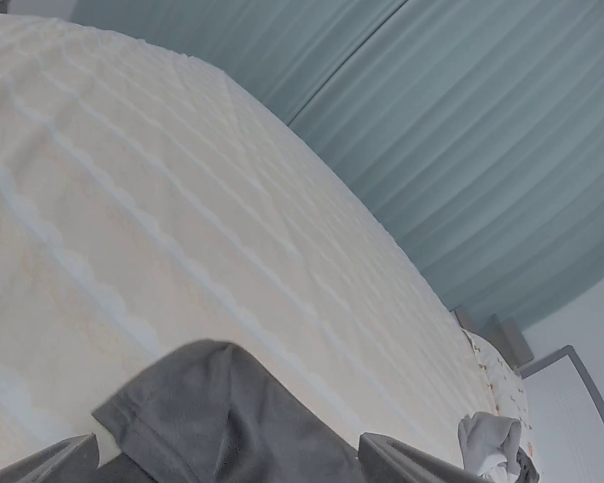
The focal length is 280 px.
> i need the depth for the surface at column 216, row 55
1317 millimetres
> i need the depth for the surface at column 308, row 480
144 millimetres
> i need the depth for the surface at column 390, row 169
1391 millimetres
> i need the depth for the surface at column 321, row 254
432 millimetres
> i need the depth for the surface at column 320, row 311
317 millimetres
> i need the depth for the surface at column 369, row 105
1309 millimetres
